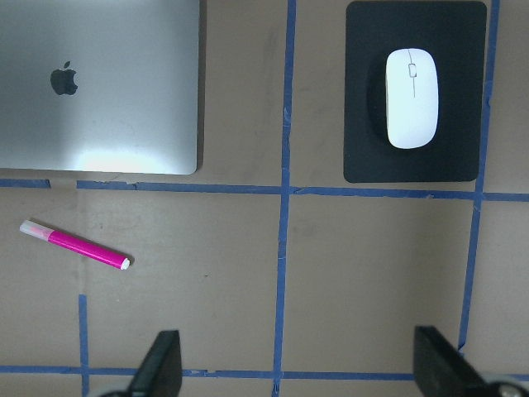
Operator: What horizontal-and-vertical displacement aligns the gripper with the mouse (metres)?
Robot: 0.151 to the right and 0.148 up
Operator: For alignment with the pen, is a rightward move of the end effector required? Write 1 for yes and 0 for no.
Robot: 0
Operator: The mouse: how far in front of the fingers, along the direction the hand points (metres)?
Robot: 0.290
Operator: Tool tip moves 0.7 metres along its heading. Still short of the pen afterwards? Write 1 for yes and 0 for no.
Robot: 0
